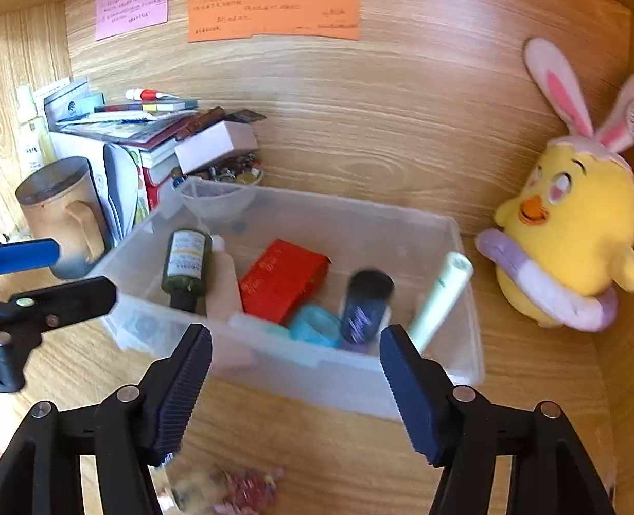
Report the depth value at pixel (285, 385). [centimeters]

It's 19.8 centimeters away.

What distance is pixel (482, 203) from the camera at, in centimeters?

Looks like 34.7 centimeters.

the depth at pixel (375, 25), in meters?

Looks like 0.259 meters.

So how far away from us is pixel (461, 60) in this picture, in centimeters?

Depth: 25.7 centimeters.

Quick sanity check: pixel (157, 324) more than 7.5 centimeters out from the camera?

yes

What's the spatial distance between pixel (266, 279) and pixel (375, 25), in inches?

~10.9 inches

